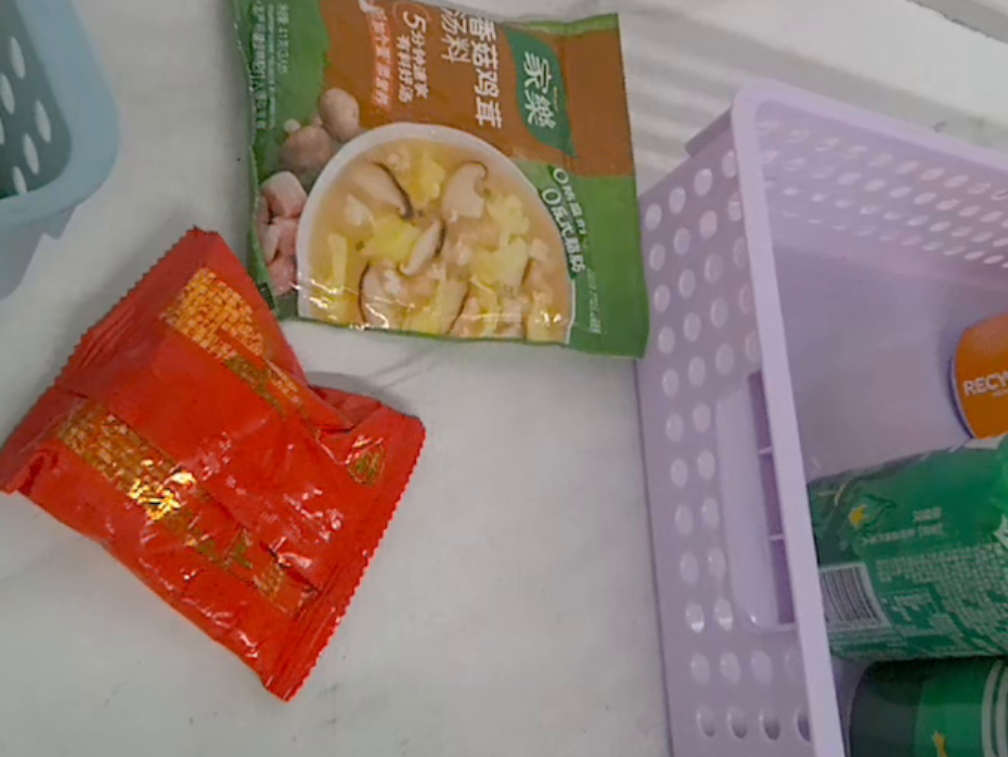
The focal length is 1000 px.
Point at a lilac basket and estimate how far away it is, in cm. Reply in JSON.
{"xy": [839, 238], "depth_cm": 42.8}
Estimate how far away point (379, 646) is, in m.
0.298
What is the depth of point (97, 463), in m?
0.252
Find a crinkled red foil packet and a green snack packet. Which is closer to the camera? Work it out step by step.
Crinkled red foil packet: at (234, 473), depth ~ 26.8 cm
Green snack packet: at (442, 152), depth ~ 34.3 cm
Compare the depths: 26.8 < 34.3
Answer: crinkled red foil packet
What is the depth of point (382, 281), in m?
0.320
